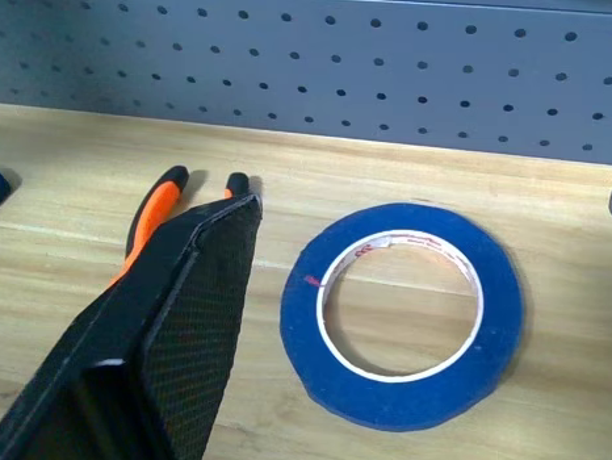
1. What width must the gripper clear to close on the tape @ [414, 401]?
A: 4.4 inches
B: 2.7 inches
C: 7.1 inches
A
2. From where this photo was taken, how far away is the tape @ [414, 401]?
A: 15.8 inches
B: 4.2 inches
C: 8.2 inches
D: 2.2 inches
C
